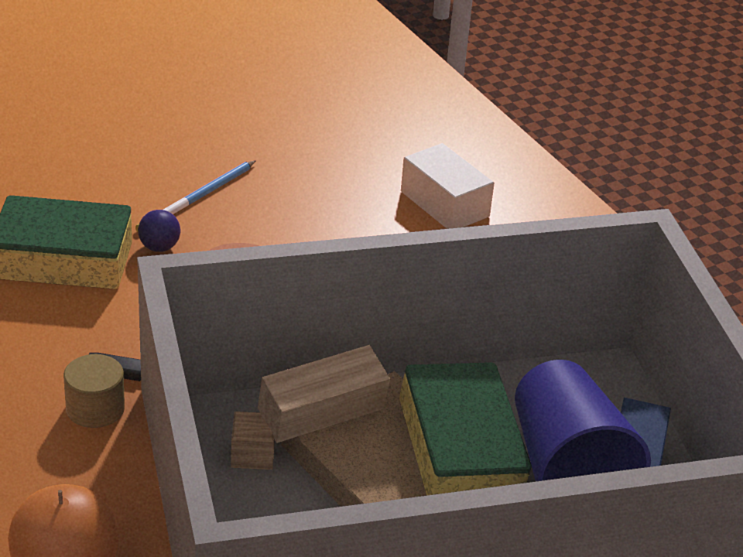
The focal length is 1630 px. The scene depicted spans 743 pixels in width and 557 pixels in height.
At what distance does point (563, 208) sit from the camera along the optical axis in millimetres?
1370

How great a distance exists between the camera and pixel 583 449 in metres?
1.08

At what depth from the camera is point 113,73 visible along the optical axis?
1492mm

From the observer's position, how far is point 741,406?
105.0 centimetres

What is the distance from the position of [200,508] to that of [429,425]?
20.1 cm

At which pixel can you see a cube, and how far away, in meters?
[251, 442], 1.084 meters

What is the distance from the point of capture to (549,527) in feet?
3.12

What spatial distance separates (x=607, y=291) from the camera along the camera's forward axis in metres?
1.19

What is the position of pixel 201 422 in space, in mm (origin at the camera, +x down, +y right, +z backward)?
(100, -118, -1134)

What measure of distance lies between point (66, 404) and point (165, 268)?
0.425 ft

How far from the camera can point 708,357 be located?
109.3 cm

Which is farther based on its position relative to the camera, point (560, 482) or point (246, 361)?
point (246, 361)

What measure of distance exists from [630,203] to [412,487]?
143.9 centimetres

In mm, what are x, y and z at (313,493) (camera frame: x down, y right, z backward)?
(143, -38, -1087)

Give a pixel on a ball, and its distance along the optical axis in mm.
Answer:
(159,230), 1265 mm

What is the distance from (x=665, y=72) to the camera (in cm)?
274.7

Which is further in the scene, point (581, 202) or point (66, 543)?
point (581, 202)

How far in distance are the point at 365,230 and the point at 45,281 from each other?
10.28 inches

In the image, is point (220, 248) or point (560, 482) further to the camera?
point (220, 248)
